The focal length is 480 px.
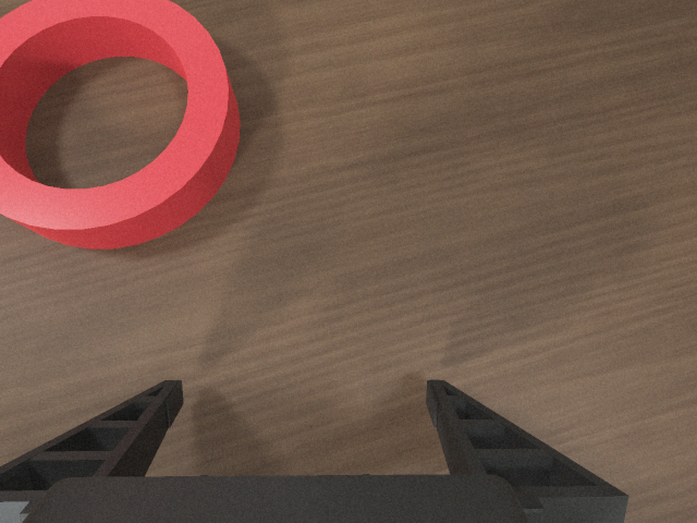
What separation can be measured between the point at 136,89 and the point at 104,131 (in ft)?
0.078

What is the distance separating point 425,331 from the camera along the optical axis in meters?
0.188

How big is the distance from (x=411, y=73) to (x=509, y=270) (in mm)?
100

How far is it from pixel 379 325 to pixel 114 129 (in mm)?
142

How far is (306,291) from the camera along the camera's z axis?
19.1 cm

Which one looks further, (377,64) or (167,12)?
(377,64)

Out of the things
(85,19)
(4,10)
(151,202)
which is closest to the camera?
(151,202)

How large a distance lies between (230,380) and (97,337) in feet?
0.178

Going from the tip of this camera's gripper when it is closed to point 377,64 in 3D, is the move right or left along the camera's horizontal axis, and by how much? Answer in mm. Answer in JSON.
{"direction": "right", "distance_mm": 29}

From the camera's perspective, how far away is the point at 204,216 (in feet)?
0.648

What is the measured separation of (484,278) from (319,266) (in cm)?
6.7

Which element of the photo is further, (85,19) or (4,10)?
(4,10)

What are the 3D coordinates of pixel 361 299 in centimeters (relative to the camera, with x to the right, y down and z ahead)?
(0.5, 1.5, 19.0)

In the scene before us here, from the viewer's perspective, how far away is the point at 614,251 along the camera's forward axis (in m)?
0.199

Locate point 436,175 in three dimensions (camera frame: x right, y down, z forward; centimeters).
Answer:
(3.8, -3.7, 20.6)

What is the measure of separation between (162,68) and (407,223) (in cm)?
13.1

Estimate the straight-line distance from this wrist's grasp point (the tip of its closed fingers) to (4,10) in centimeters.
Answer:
22.3

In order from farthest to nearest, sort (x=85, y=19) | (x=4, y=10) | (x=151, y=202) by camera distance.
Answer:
(x=4, y=10) → (x=85, y=19) → (x=151, y=202)

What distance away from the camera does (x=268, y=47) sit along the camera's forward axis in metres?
0.220

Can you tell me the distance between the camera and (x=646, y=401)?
0.602 ft

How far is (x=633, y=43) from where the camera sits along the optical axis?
0.227 metres

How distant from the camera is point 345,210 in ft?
0.656

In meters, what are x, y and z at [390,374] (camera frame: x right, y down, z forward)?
(0.016, 0.043, 0.183)

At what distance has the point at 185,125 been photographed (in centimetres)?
18.1

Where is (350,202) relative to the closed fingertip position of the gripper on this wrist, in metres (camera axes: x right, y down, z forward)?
(0.016, -0.072, 0.031)
